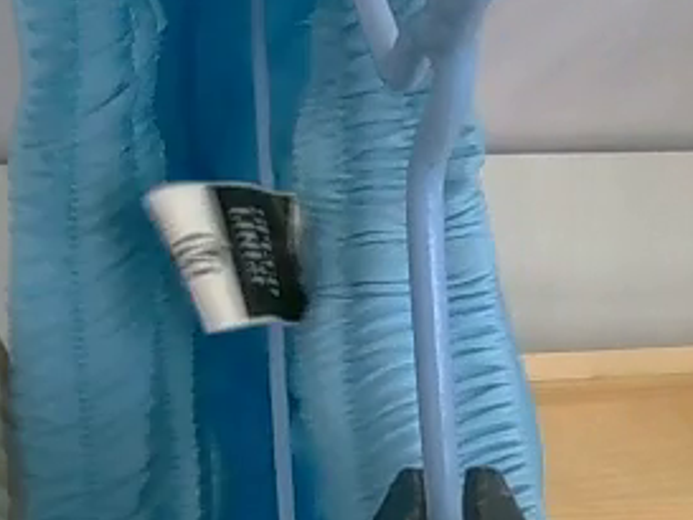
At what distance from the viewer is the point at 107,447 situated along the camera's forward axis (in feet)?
0.72

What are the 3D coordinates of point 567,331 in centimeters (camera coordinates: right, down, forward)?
(14.0, 4.5, 61.6)

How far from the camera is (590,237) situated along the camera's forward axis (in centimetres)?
64.7

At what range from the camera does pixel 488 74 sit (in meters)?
0.60

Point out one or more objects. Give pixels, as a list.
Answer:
- pale blue wire hanger (437, 211)

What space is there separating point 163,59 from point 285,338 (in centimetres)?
7.3

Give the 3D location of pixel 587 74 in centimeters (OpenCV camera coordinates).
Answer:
(14.8, -11.3, 60.6)

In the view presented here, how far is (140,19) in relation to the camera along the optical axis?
0.24 meters

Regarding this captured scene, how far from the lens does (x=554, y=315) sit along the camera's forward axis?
62.1 cm

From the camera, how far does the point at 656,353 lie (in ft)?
1.87

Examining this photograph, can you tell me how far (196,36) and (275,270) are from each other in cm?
6.4

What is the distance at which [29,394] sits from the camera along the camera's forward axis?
0.22m

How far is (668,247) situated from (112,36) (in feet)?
1.61

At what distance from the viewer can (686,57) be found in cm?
59.5
